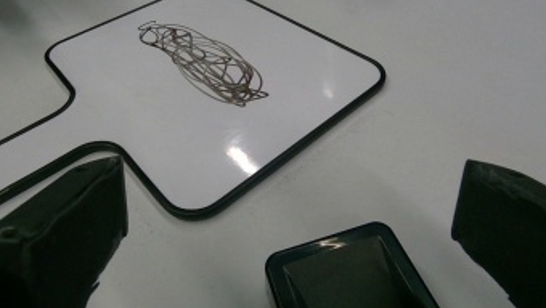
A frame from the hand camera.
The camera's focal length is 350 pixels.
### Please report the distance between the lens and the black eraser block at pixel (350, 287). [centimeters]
11.9

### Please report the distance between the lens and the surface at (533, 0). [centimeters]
28.5

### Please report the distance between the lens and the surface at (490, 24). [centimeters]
26.6

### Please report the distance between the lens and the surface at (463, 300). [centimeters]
14.2

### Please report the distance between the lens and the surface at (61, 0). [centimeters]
31.5

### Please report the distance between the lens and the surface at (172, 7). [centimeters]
29.2

